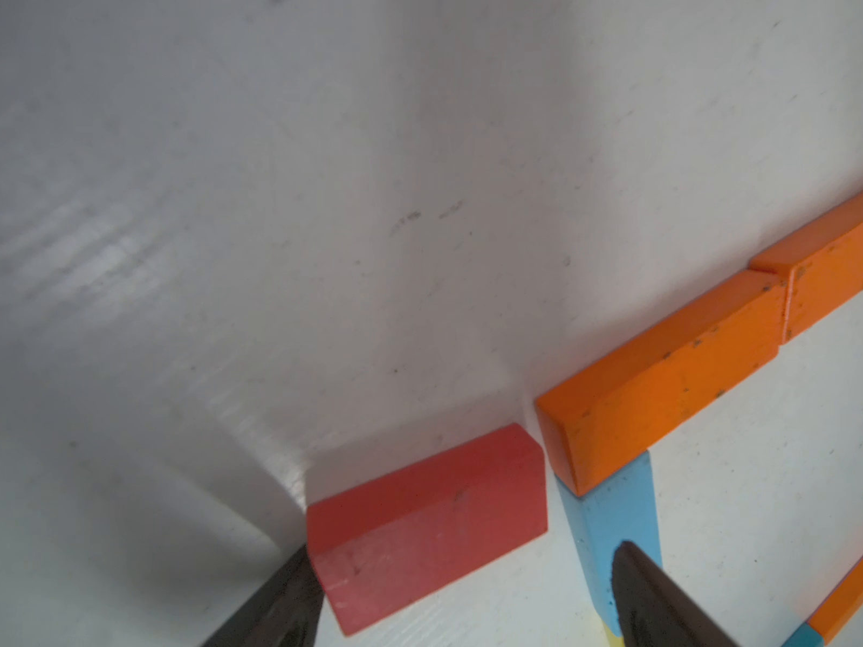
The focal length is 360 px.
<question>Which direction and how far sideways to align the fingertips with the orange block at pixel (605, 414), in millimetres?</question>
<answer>43 millimetres to the right</answer>
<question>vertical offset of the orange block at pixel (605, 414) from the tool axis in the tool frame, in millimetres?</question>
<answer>26 millimetres up</answer>
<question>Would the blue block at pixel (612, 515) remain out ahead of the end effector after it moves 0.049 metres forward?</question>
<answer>No</answer>
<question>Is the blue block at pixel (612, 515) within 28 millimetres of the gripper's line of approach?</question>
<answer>No</answer>
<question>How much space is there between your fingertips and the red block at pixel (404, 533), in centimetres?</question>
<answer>Roughly 1.7 centimetres</answer>
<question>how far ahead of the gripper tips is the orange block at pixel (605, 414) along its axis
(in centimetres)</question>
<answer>Roughly 2.1 centimetres</answer>
